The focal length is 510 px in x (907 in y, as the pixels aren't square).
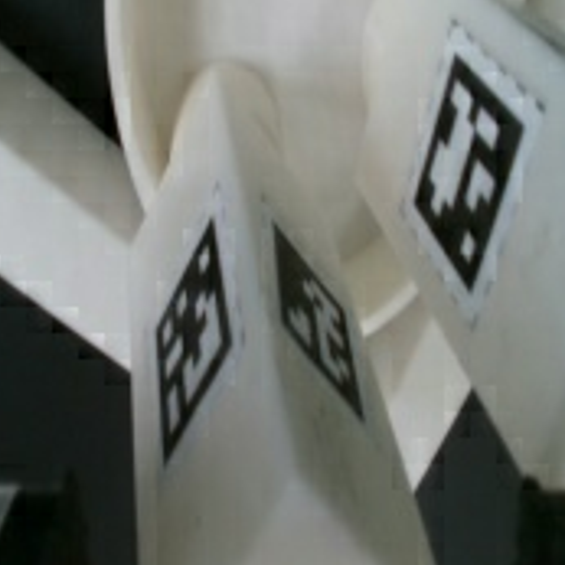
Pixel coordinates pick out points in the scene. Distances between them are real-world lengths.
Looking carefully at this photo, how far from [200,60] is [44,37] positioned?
0.148 ft

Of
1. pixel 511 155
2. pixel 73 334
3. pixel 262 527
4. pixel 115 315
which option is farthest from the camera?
pixel 73 334

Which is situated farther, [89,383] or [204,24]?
[89,383]

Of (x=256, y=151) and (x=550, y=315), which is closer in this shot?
(x=550, y=315)

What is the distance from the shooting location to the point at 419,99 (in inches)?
4.62

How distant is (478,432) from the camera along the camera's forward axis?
205 millimetres

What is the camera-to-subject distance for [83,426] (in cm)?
18.3

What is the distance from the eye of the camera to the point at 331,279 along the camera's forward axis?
113mm

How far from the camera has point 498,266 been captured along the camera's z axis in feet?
0.32

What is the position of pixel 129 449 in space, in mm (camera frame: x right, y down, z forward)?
(-56, 34, 188)

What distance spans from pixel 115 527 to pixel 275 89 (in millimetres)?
115

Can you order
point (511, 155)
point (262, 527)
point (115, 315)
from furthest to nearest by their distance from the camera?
point (115, 315)
point (511, 155)
point (262, 527)

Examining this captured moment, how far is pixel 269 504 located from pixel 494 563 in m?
0.19

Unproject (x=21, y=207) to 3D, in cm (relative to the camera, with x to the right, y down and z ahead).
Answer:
(-6.5, -1.1, 12.7)

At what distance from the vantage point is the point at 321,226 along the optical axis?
124mm

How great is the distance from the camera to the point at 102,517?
19.6 centimetres

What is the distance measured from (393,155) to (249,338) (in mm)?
57

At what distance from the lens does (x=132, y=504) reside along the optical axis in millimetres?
196

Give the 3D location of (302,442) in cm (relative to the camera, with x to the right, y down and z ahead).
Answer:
(0.3, 1.3, 7.3)

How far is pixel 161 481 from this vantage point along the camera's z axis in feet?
0.31

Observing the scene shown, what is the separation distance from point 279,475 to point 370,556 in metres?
0.02

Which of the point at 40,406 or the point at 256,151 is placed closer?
the point at 256,151

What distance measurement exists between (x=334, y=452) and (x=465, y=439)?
0.14 m
